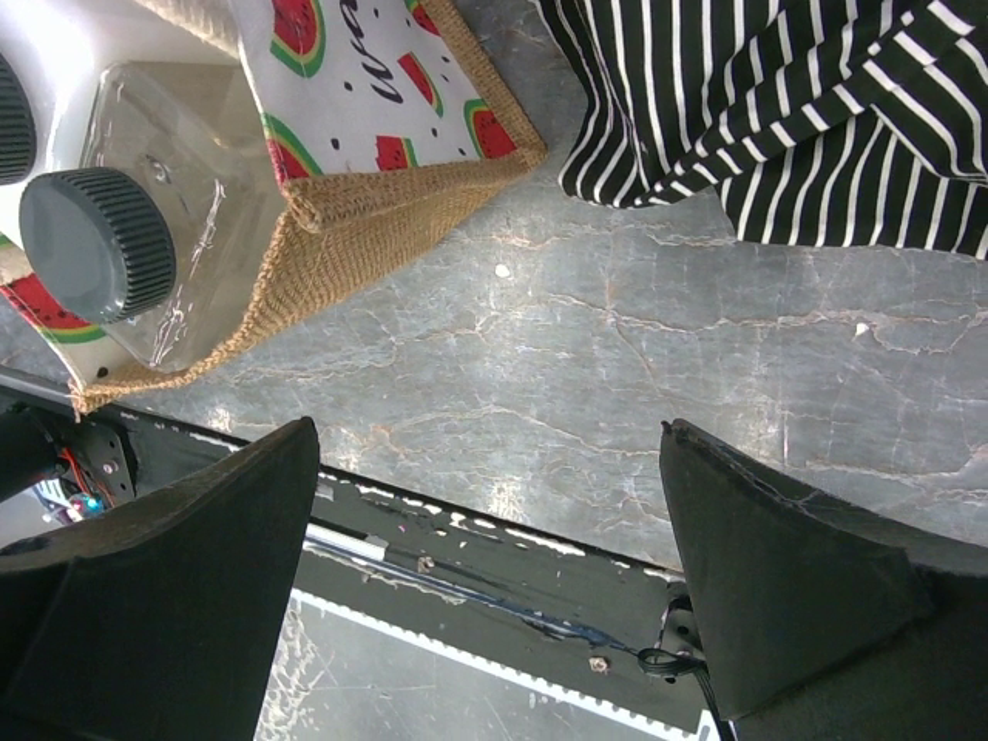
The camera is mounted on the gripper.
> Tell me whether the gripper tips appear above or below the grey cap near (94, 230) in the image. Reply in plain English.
The gripper tips appear below the grey cap near (94, 230) in the image.
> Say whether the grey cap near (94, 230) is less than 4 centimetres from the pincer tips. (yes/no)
No.
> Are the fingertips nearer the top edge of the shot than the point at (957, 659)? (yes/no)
Yes.
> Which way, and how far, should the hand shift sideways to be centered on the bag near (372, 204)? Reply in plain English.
The arm's lateral step to align the jaws with the bag near (372, 204) is 3.0 centimetres to the left.
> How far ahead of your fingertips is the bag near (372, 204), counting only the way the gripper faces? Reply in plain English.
The gripper's remaining advance to be level with the bag near (372, 204) is 5.4 centimetres.
